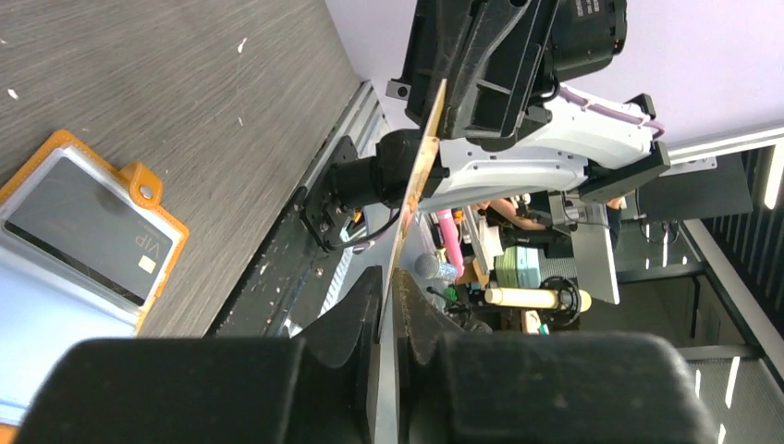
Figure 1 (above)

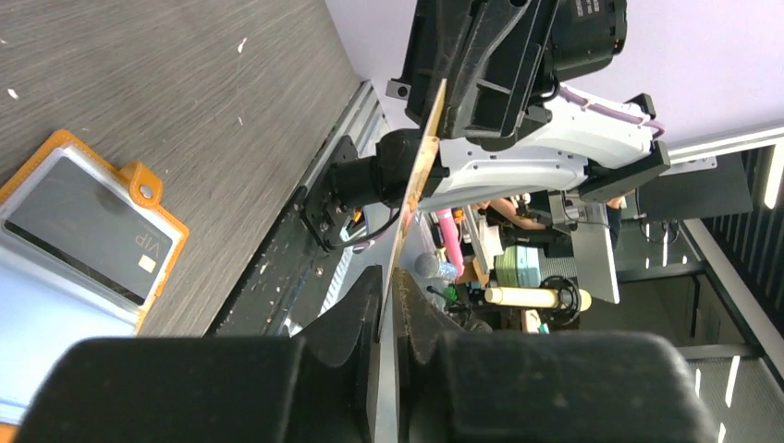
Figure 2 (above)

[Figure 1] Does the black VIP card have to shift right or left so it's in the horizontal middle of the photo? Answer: right
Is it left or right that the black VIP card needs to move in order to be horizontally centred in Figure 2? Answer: right
